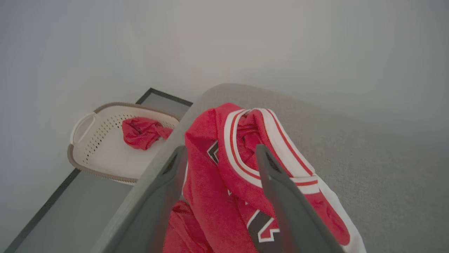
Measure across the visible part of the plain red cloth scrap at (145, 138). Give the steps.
True size ≈ 11.4 cm
Edge pixels: (144, 150), (148, 118)
Apparent size = √((148 − 144)² + (150 − 118)²) = 32 px
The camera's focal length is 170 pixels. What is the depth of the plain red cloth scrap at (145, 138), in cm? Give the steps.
Distance = focal length × true size ÷ apparent size = 170 × 11.4 ÷ 32 = 60.6 cm
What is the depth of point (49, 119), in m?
0.450
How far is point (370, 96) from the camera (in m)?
0.412
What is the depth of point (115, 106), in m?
0.612
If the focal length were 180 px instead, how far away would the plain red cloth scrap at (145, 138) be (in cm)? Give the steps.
Distance = focal length × true size ÷ apparent size = 180 × 11.4 ÷ 32 = 64.1 cm
